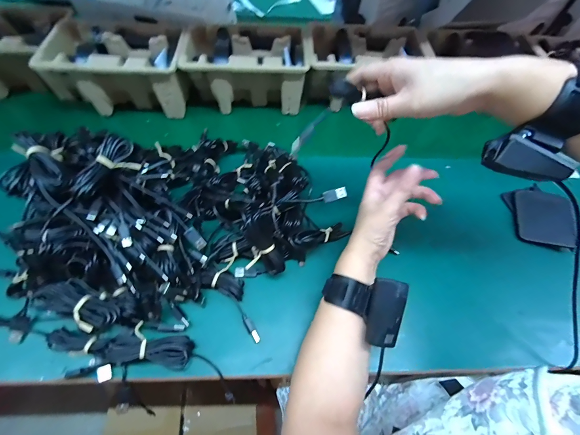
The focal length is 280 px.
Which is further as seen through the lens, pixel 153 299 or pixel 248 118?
pixel 248 118

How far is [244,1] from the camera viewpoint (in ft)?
2.560

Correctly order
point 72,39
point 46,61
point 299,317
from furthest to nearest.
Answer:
point 72,39 → point 46,61 → point 299,317

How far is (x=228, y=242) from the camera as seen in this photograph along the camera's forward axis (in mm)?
389

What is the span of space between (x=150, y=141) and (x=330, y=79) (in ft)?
1.195

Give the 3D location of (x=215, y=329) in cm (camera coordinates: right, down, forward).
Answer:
(-9.6, 14.4, 35.6)

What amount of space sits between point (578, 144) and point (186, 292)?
1.416 feet

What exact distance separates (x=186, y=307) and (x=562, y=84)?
44.2cm

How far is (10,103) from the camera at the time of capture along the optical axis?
0.568 m

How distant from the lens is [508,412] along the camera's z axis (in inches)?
8.15

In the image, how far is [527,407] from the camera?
199 millimetres

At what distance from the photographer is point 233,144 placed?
48.9cm

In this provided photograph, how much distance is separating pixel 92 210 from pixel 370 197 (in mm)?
316

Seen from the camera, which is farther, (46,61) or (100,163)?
(46,61)

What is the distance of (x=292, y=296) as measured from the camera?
38.3 centimetres

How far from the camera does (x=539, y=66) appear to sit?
222 mm

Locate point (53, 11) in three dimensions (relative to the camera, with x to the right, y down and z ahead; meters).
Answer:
(-0.464, -0.404, 0.542)

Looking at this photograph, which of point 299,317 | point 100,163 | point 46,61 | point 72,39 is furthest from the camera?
point 72,39

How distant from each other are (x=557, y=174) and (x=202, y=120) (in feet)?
1.774

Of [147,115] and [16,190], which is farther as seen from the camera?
[147,115]

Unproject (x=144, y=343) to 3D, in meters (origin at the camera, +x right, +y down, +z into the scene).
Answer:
(-0.167, 0.146, 0.318)

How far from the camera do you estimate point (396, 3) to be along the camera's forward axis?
551mm

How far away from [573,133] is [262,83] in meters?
0.448
